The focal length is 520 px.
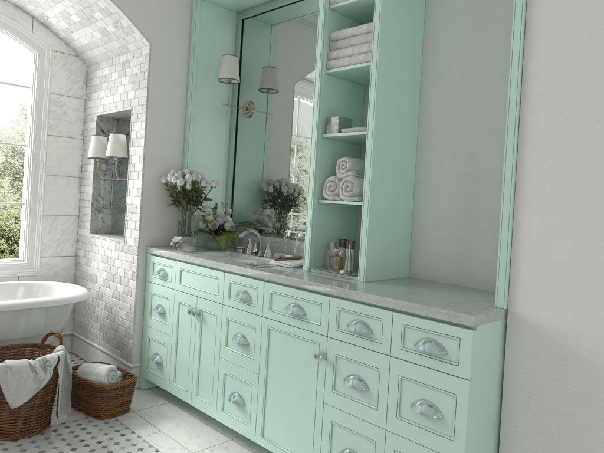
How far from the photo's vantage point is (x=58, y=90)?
481 centimetres

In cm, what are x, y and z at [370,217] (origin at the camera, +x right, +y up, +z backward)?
(39, -8, -297)

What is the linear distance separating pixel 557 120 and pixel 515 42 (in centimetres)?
42

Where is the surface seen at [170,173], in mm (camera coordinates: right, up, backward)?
(-1029, 245, -4080)

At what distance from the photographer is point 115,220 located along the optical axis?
15.9 feet

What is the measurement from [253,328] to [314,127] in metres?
1.31

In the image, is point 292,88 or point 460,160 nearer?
point 460,160

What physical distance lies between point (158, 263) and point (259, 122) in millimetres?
1409

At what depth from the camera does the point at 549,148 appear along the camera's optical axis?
7.50 ft

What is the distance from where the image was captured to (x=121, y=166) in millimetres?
4797

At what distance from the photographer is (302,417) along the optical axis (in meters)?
2.88

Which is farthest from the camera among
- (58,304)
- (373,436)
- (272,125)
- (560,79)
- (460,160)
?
(272,125)

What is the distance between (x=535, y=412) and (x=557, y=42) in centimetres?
162

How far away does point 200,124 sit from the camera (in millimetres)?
4417

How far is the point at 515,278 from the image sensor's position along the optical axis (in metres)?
2.37

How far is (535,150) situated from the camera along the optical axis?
7.64ft

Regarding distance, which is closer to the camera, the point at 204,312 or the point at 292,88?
the point at 204,312

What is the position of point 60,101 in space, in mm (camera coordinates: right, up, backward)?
(-2233, 950, -4831)

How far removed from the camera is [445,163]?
3.12 m

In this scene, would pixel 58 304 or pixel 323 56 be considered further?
pixel 58 304

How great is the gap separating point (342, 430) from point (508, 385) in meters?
0.86

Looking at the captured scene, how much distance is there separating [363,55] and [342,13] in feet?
1.52

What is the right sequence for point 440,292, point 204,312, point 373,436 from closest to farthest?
point 373,436 → point 440,292 → point 204,312
